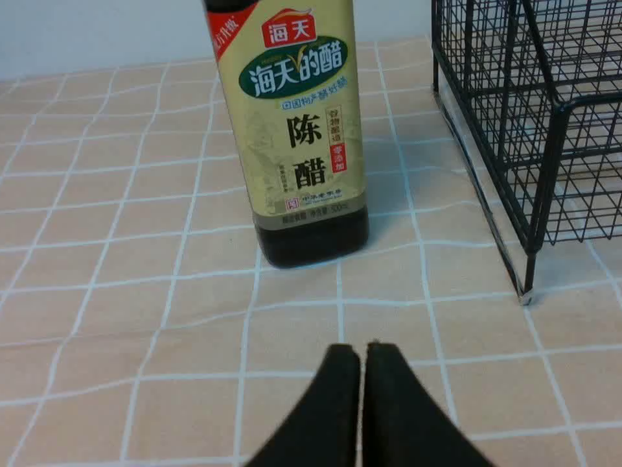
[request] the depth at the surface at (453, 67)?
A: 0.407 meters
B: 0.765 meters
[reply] A
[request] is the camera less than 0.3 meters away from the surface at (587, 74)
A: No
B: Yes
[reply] A
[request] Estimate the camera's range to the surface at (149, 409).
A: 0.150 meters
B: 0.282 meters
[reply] B
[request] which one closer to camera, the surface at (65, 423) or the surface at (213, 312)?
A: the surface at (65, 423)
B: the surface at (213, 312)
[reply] A
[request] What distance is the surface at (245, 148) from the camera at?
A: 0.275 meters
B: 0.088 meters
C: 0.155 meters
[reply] A
